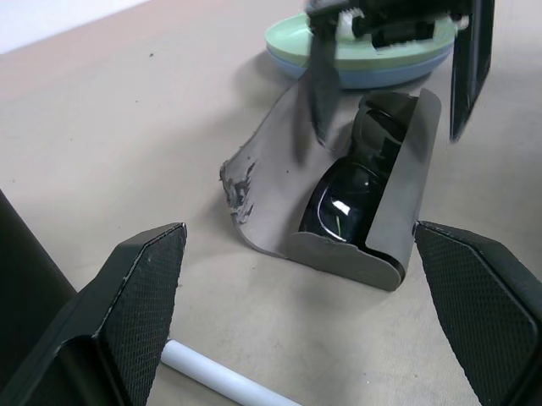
### Does the light blue plate at (373, 75) fall at a range of less than 200 mm from the camera? True or false?
false

### If I'm looking through this camera, how far away is the spot at (181, 249)? Measure in millimeters. No need to be exact.
101

### The spot at (395, 128) from the spot at (375, 352), distance? Measure in millimeters. No need to be exact.
132

